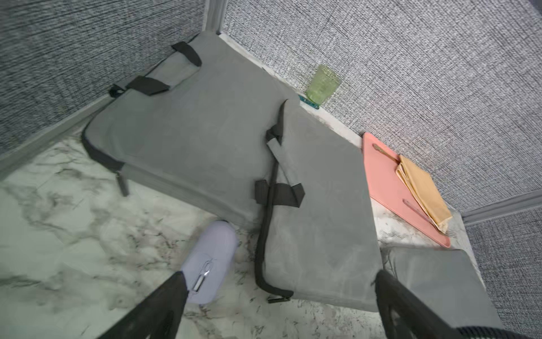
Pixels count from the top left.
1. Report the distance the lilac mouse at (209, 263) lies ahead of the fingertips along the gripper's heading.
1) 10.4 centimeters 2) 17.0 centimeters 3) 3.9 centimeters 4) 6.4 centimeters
1
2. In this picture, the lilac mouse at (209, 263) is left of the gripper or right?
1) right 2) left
2
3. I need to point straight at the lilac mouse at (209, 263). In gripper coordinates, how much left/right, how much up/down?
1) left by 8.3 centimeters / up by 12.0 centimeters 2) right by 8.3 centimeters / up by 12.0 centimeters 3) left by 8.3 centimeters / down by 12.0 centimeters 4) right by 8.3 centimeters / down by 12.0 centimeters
3
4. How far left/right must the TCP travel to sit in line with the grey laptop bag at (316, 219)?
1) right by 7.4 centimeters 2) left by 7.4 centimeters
1
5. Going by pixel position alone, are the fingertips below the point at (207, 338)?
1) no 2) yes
1
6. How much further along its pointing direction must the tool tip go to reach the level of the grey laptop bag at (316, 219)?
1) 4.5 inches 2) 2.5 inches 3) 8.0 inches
3
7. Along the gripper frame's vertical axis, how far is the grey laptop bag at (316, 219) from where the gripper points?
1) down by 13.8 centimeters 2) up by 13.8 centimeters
1
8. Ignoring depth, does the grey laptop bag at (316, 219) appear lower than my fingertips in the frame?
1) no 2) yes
1
